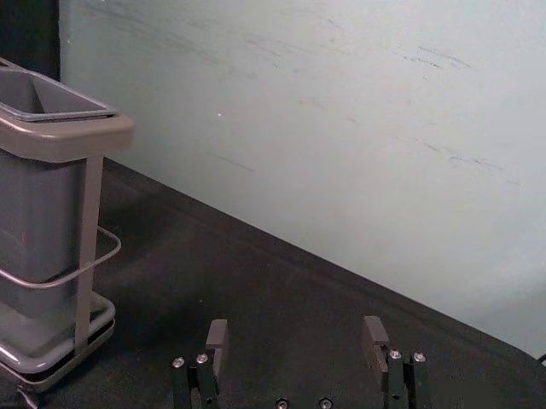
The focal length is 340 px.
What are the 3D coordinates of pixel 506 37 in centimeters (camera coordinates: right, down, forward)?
(37.0, -26.7, 52.7)

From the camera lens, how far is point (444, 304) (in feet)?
2.364

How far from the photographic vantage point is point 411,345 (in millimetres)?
324

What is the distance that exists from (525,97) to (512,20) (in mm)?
123

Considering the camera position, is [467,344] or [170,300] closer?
[170,300]

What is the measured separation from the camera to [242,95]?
0.692 metres

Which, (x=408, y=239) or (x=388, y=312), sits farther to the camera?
(x=408, y=239)

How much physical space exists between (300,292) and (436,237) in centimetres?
44.7

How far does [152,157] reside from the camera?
81.3 cm

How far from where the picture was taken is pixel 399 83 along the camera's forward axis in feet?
1.960

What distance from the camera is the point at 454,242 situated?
666mm

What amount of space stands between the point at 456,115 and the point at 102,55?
0.754m

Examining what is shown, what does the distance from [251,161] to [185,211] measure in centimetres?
34.1

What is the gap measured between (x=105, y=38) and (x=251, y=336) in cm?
75.5

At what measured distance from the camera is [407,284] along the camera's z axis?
0.731 meters

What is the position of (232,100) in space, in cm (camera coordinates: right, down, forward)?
(-8.4, -22.1, 70.2)

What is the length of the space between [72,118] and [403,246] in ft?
2.202

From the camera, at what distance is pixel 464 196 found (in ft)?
2.065

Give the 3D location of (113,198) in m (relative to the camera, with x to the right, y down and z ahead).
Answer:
(-0.188, -0.008, 0.395)

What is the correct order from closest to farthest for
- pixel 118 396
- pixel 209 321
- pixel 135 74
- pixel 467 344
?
pixel 118 396 < pixel 209 321 < pixel 467 344 < pixel 135 74

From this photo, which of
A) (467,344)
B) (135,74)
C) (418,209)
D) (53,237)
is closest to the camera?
(53,237)

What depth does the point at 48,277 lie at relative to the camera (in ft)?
0.602

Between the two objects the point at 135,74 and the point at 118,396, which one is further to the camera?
the point at 135,74
